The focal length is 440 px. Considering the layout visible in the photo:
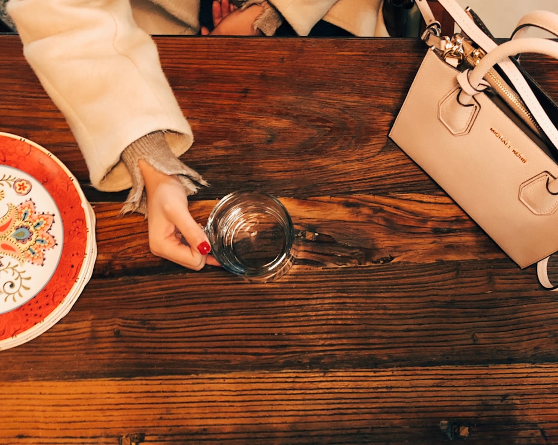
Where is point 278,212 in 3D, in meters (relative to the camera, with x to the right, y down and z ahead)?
(0.00, -0.01, 0.65)

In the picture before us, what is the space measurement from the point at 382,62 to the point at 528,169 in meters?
0.30

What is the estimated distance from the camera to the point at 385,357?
23.5 inches

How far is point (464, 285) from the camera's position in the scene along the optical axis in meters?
0.62

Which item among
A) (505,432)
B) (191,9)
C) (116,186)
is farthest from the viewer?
(191,9)

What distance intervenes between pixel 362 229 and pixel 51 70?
20.1 inches

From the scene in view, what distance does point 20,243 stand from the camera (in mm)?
625

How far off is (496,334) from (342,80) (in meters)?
0.45

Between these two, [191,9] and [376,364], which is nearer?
[376,364]

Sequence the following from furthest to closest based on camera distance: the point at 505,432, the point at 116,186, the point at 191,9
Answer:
the point at 191,9 > the point at 116,186 > the point at 505,432

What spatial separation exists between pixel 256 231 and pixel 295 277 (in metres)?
0.09

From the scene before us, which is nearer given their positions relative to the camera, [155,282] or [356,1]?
[155,282]

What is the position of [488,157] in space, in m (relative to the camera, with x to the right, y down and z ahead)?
(0.27, -0.08, 0.56)

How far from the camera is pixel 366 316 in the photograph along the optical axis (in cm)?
61

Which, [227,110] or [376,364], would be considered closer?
[376,364]

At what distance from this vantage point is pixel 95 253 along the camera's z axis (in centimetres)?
64

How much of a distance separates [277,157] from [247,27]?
0.33 m

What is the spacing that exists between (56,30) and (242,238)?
1.32ft

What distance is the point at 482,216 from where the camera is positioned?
2.05 ft

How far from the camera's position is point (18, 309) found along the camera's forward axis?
60 cm

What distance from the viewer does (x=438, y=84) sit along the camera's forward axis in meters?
0.56

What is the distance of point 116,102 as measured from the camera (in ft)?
2.10

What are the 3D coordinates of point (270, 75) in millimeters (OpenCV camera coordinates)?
(-14, -239, 712)
